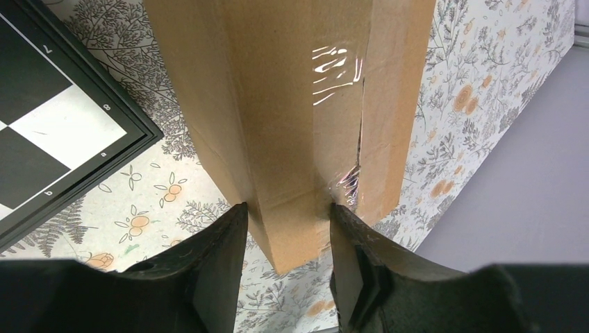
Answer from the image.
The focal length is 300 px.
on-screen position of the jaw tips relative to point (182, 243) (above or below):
above
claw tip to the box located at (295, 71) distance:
7 cm
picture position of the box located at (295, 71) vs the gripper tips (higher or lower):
higher
